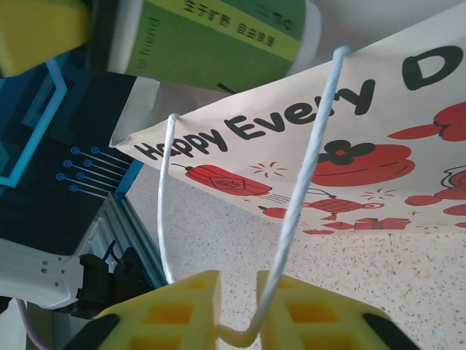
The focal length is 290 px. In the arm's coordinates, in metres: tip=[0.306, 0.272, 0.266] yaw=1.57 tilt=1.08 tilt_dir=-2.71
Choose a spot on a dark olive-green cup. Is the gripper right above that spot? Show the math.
Dark olive-green cup: at (210, 37)
Spot straight below the gripper: (402, 307)
Offset right in the image ~ -0.003 m
Offset up in the image ~ 0.106 m
Image right, in the arm's axes = (cos(yaw), sin(yaw)) = (cos(1.57), sin(1.57)) = (0.001, 1.000)
Image up, in the arm's axes = (-sin(yaw), cos(yaw)) = (-1.000, 0.001)
Move = offset right * image right + offset up * image up = -0.003 * (0.001, 1.000) + 0.106 * (-1.000, 0.001) = (-0.106, -0.003) m
Target = tip + move = (0.306, 0.272) + (-0.106, -0.003) = (0.200, 0.269) m
Distance to move = sqrt((-0.106)**2 + (-0.003)**2) = 0.106 m
Lined up (within 0.02 m)? 0.106 >= 0.02, so no
